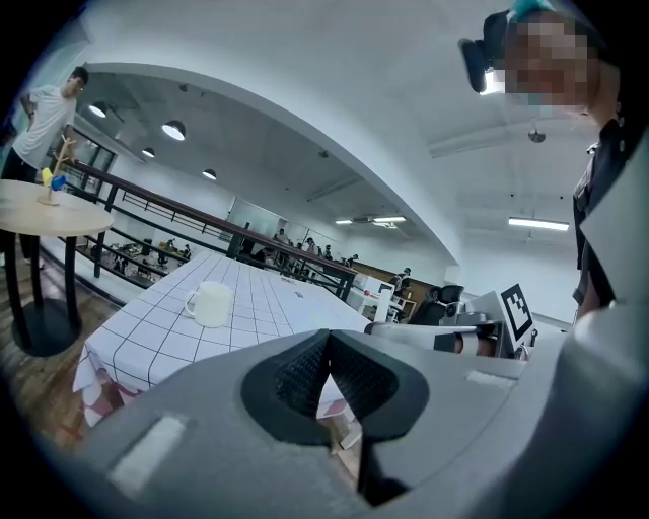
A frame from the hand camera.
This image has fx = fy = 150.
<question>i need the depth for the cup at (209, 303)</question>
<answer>In this image, the depth of the cup at (209, 303) is roughly 0.28 metres.</answer>
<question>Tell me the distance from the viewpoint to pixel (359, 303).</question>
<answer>The distance from the camera to pixel (359, 303) is 1.70 metres.</answer>
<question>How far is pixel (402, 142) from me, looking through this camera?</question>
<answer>The camera is separated from pixel (402, 142) by 1.81 metres.</answer>
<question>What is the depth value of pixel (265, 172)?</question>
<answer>In camera coordinates, pixel (265, 172) has a depth of 5.13 metres.</answer>
